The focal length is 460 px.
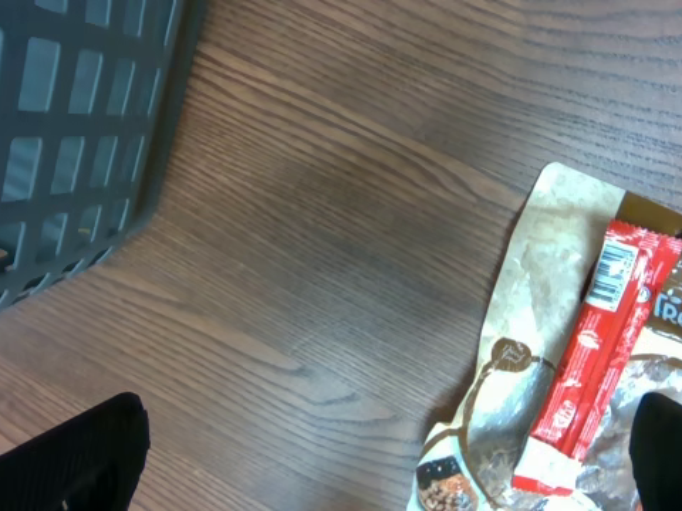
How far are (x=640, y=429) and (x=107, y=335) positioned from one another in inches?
14.03

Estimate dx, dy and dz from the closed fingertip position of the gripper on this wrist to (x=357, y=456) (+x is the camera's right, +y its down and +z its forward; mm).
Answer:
(4, 104, 221)

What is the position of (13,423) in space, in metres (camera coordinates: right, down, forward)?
(-0.269, 0.139, 0.402)

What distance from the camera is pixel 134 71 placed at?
0.222 meters

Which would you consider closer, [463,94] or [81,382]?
[463,94]

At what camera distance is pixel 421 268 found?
10.79 inches

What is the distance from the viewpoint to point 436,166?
0.259 meters

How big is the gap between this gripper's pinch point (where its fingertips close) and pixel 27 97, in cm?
16.6

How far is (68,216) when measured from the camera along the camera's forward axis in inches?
8.74

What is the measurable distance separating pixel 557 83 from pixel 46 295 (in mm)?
376

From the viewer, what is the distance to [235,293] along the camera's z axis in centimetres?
31.4

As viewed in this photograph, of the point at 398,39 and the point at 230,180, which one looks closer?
the point at 398,39

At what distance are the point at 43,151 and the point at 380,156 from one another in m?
0.159

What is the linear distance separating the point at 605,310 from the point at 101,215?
10.17 inches

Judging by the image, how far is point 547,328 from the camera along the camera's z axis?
245mm

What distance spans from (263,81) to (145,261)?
14.8 centimetres

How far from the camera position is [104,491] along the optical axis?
0.088m

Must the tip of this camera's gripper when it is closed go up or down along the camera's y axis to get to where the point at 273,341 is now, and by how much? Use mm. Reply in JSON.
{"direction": "down", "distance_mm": 24}

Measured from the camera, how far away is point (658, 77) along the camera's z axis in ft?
0.714

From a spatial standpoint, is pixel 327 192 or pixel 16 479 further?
pixel 327 192

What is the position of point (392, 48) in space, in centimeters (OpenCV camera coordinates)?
(2.9, -11.4, 25.2)

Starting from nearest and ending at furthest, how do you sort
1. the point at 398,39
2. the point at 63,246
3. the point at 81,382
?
the point at 63,246, the point at 398,39, the point at 81,382

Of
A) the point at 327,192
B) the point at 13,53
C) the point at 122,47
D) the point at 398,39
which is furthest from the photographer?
the point at 327,192

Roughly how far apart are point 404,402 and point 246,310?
0.395ft

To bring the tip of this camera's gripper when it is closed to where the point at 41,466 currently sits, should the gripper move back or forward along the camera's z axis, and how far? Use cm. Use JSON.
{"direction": "back", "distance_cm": 2.2}

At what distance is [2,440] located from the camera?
410 mm

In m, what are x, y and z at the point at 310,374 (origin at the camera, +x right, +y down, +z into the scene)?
(-0.020, 0.079, 0.312)
